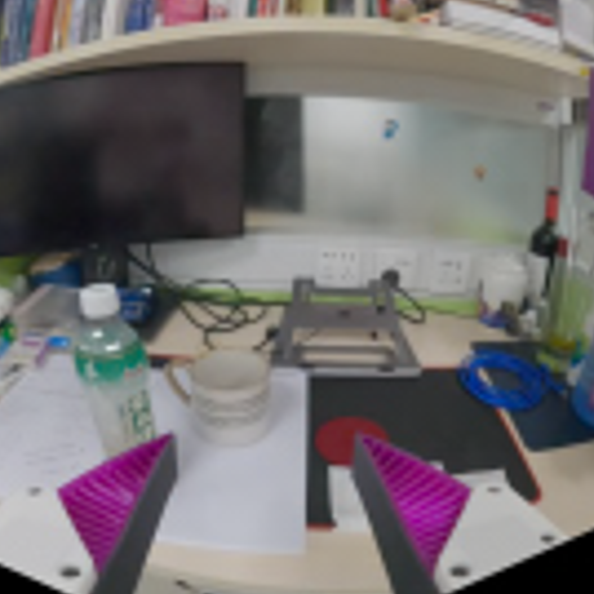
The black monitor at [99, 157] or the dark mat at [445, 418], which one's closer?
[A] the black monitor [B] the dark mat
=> B
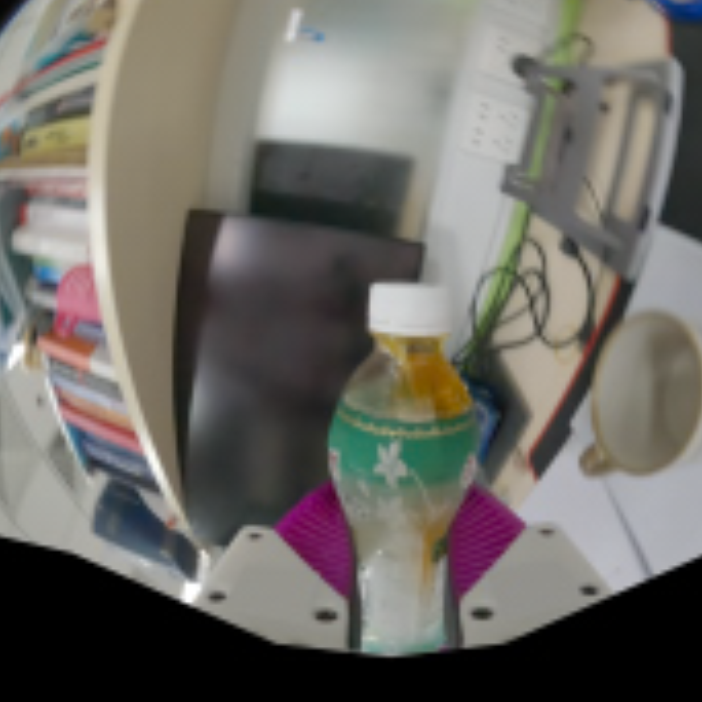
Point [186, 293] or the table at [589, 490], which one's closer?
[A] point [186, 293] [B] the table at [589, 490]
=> B
